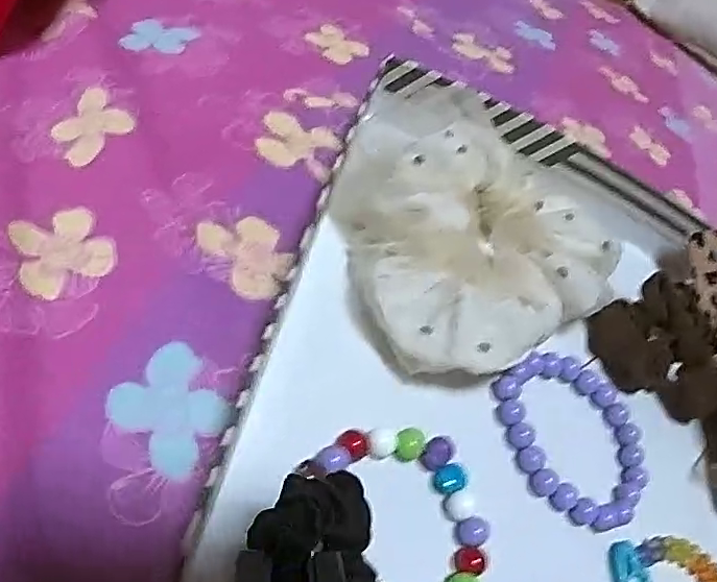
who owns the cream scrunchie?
can't tell from the photo
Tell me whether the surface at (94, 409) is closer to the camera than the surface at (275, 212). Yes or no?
Yes.
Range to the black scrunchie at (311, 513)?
4.9 inches.
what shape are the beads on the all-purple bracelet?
round, like little balls
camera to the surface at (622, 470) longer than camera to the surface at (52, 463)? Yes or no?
Yes.
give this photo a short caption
hair ties and beaded bracelets on a flowery cloth
